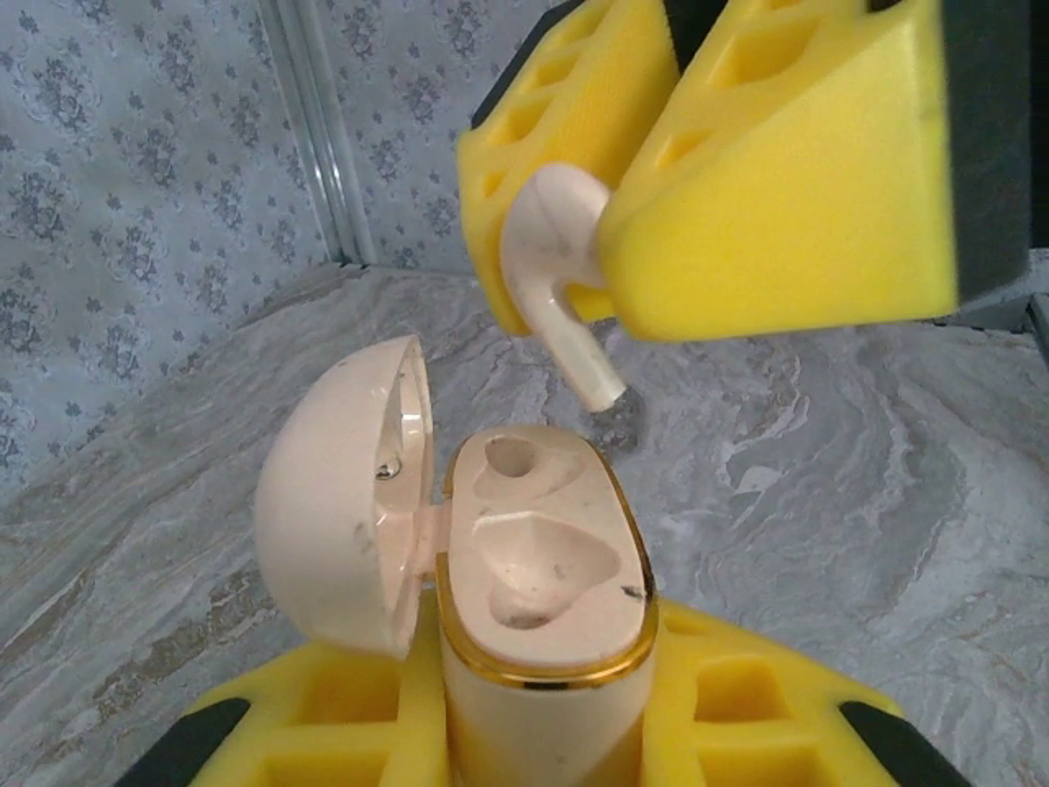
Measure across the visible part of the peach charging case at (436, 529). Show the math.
True size ≈ 4.6 cm
Endpoints: (299, 406), (640, 713)
Size in the image = √((640 - 299)² + (713 - 406)²) = 459 px
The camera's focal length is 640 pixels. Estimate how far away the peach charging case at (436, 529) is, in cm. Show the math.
Distance from the camera = focal length · true size / size in the image = 640 · 4.6 / 459 = 6.4 cm
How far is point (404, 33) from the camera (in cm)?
62.9
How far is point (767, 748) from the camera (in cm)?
5.7
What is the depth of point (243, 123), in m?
0.637
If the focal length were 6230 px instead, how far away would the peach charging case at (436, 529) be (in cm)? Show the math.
Distance from the camera = focal length · true size / size in the image = 6230 · 4.6 / 459 = 62.4 cm
